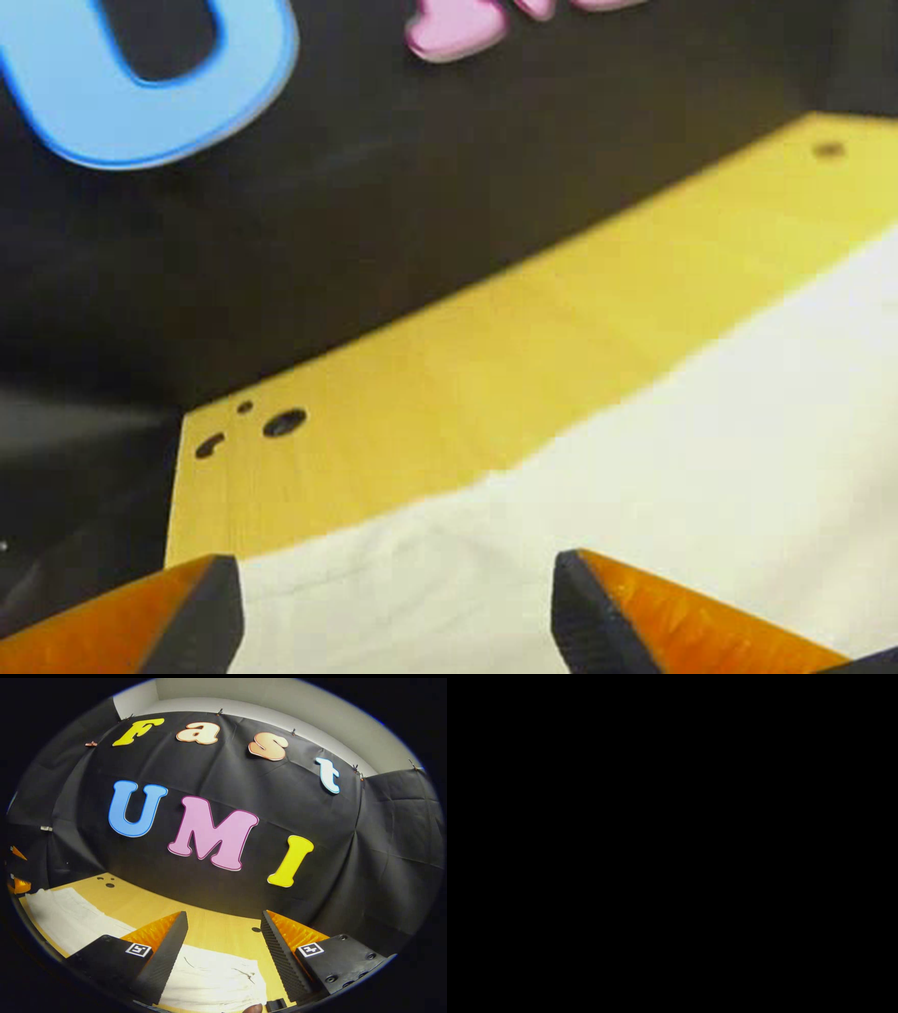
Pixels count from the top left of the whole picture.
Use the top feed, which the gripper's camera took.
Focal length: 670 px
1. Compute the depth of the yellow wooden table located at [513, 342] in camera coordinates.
26.9 inches.
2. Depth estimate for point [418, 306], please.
Approximately 30.7 inches.
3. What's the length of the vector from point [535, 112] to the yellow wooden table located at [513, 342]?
roughly 11.2 inches
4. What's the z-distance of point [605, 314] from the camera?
About 26.1 inches.
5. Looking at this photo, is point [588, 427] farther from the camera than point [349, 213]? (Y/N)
N
